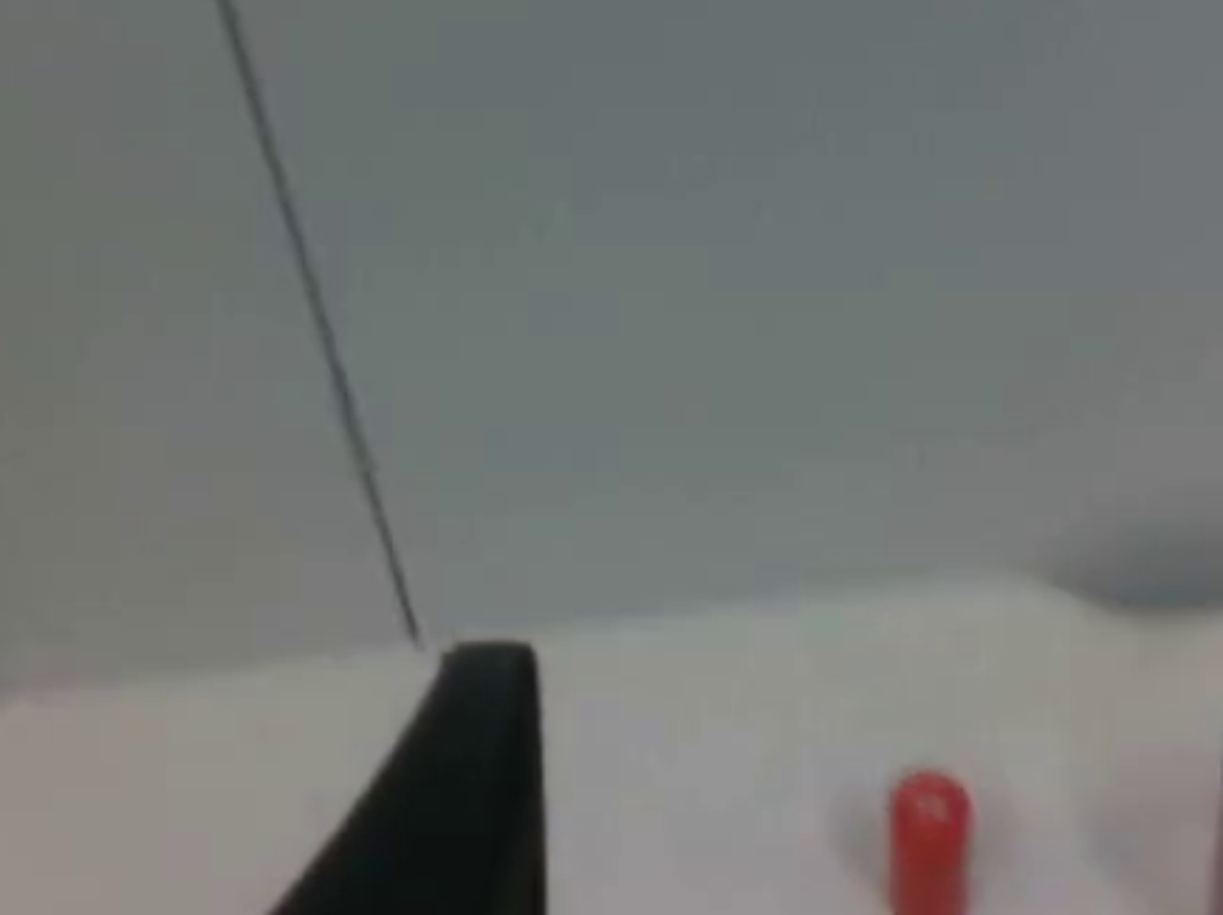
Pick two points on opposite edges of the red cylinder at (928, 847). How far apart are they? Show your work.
True size ≈ 2.7 cm
Opposite edges: (888, 845), (967, 849)
Apparent size = sqrt((967 - 888)^2 + (849 - 845)^2) = 79 px
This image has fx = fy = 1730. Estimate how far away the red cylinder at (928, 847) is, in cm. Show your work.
Depth = focal length * true size / apparent size = 1730 * 2.7 / 79 = 59.1 cm
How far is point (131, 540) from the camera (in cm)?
71.9
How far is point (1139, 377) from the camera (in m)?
0.71
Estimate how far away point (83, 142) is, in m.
0.59
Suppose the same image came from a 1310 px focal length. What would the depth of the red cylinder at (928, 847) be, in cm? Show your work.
Depth = focal length * true size / apparent size = 1310 * 2.7 / 79 = 44.8 cm
